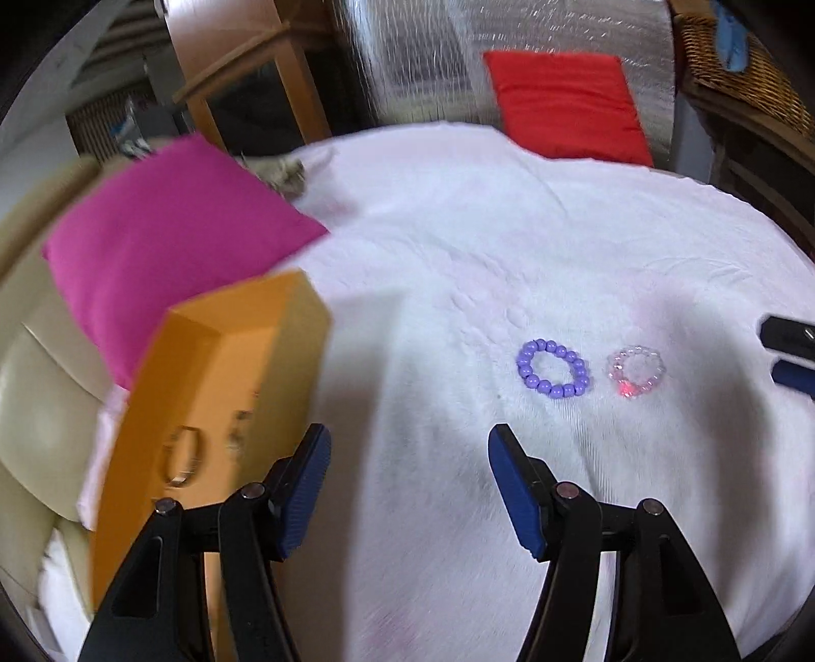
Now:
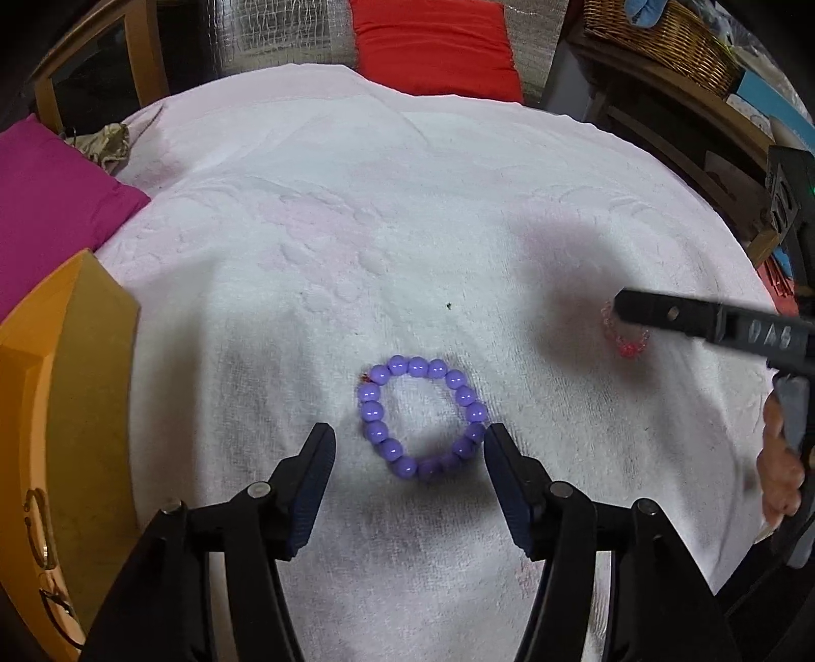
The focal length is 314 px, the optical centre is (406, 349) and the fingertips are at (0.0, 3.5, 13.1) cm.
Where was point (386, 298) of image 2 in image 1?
[523, 344]
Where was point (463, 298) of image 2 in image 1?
[579, 351]
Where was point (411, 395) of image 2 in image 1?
[530, 414]
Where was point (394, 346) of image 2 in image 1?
[523, 379]
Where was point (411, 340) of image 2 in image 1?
[536, 376]
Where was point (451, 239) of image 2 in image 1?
[576, 303]
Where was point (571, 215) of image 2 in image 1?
[673, 287]
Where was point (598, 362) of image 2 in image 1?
[671, 411]
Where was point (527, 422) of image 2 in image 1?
[606, 447]
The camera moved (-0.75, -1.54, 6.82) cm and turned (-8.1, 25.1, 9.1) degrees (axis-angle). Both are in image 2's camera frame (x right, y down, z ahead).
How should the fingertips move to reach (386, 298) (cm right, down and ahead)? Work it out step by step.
In image 1: (523, 344)
Lens distortion: too large to triangulate
Estimated depth ≈ 17.1 cm
Right of the camera = (x - centre x) · depth / focal length = (386 - 406) · 17.1 / 314 = -1.1 cm
Down from the camera = (y - centre y) · depth / focal length = (298 - 349) · 17.1 / 314 = -2.8 cm
Offset = (right, down, depth) - fingertips = (-1.1, -2.8, 17.1) - (0.0, 3.5, 13.1) = (-1.1, -6.3, 4.0) cm
Is that point where the fingertips would close? no
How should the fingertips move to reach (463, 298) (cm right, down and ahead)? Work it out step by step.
In image 1: (579, 351)
Lens distortion: too large to triangulate
Estimated depth ≈ 17.5 cm
Right of the camera = (x - centre x) · depth / focal length = (463 - 406) · 17.5 / 314 = 3.2 cm
Down from the camera = (y - centre y) · depth / focal length = (298 - 349) · 17.5 / 314 = -2.8 cm
Offset = (right, down, depth) - fingertips = (3.2, -2.8, 17.5) - (0.0, 3.5, 13.1) = (3.2, -6.3, 4.4) cm
Is that point where the fingertips would close? no
